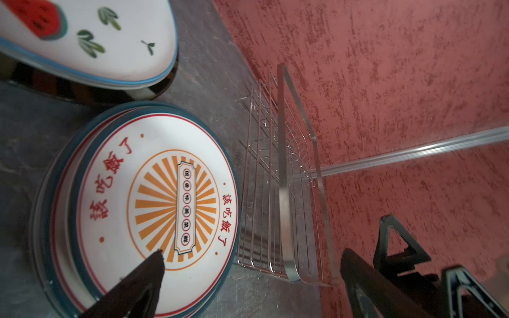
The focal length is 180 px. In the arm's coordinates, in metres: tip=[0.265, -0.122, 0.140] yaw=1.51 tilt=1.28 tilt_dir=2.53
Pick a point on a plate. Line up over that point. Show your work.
Plate: pixel (154, 189)
Spot straight below the gripper: (134, 262)
Error right in the picture ≈ 0.002 m
Error up in the picture ≈ 0.055 m
Picture right, in the arm's axes = (cos(yaw), sin(yaw)) = (cos(1.51), sin(1.51)) = (0.061, 0.998)
Picture up, in the arm's axes = (-sin(yaw), cos(yaw)) = (-0.998, 0.061)
Move = error right · picture right + error up · picture up = 0.002 · (0.061, 0.998) + 0.055 · (-0.998, 0.061) = (-0.055, 0.005) m
New position = tip + move = (0.265, -0.122) + (-0.055, 0.005) = (0.210, -0.117) m
Length of the move = √((-0.055)² + 0.005²) = 0.055 m
Already lined up (within 0.02 m)? 0.055 ≥ 0.02, so no
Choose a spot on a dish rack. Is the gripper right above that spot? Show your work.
Dish rack: pixel (287, 248)
Spot straight below the gripper: (134, 262)
Error right in the picture ≈ 0.128 m
Error up in the picture ≈ 0.012 m
Picture right, in the arm's axes = (cos(yaw), sin(yaw)) = (cos(1.51), sin(1.51)) = (0.061, 0.998)
Picture up, in the arm's axes = (-sin(yaw), cos(yaw)) = (-0.998, 0.061)
Move = error right · picture right + error up · picture up = 0.128 · (0.061, 0.998) + 0.012 · (-0.998, 0.061) = (-0.004, 0.128) m
New position = tip + move = (0.265, -0.122) + (-0.004, 0.128) = (0.261, 0.006) m
Length of the move = √((-0.004)² + 0.128²) = 0.128 m
Lined up (within 0.02 m)? 0.128 ≥ 0.02, so no
